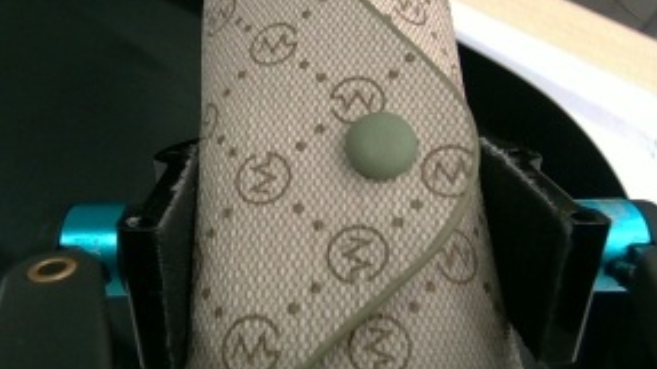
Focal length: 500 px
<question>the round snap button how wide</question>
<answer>around 0.5 in</answer>
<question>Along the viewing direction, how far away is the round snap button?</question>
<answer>around 3.2 in</answer>
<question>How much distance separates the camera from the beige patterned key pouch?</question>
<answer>around 3.0 in</answer>
